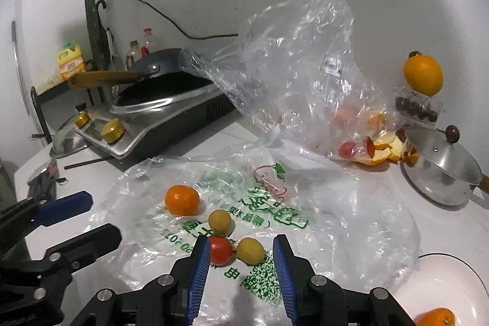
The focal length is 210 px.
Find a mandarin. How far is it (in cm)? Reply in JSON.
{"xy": [182, 200], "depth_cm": 22.9}
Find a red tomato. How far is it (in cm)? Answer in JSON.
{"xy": [221, 250], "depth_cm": 18.7}
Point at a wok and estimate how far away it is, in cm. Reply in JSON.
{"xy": [162, 87], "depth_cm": 38.9}
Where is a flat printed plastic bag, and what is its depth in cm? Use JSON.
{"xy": [279, 214], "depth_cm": 24.2}
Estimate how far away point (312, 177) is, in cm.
22.4
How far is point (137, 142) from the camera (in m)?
0.27
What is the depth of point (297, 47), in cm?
24.8
